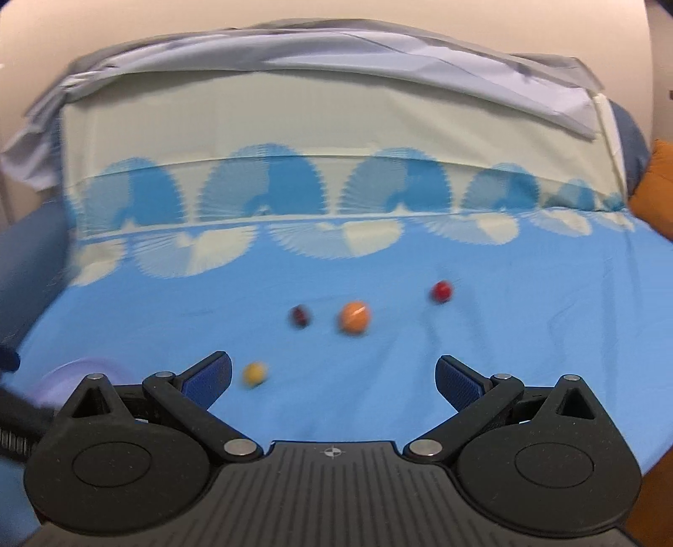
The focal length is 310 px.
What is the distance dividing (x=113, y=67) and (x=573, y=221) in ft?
4.049

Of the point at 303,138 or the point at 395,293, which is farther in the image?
the point at 303,138

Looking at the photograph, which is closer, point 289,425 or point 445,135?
point 289,425

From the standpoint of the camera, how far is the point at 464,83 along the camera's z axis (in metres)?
0.587

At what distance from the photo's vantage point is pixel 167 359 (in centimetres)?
35.8

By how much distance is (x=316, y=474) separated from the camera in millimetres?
50

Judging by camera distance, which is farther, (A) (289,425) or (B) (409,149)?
(B) (409,149)

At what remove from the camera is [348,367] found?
13.65 inches

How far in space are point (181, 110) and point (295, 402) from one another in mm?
601

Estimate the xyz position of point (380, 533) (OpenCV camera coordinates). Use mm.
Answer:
(7, 37, 35)

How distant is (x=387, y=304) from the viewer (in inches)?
17.41

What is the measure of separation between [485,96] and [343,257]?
544mm

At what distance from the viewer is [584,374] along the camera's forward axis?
29.7cm

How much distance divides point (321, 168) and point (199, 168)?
0.261m

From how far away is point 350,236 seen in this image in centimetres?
61.7

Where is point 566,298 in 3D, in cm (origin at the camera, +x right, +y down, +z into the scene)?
(39.1, 2.7, 42.8)

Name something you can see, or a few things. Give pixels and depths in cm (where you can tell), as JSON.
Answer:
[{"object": "sheet", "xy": [337, 261], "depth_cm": 54.3}, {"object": "dark date", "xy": [300, 317], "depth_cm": 40.8}, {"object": "orange cushion", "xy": [656, 189]}, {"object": "orange fruit", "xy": [356, 318], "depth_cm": 38.5}, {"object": "red fruit", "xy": [441, 291], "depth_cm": 43.6}, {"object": "yellow fruit", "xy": [255, 373], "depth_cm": 32.6}]

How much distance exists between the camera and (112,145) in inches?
20.25
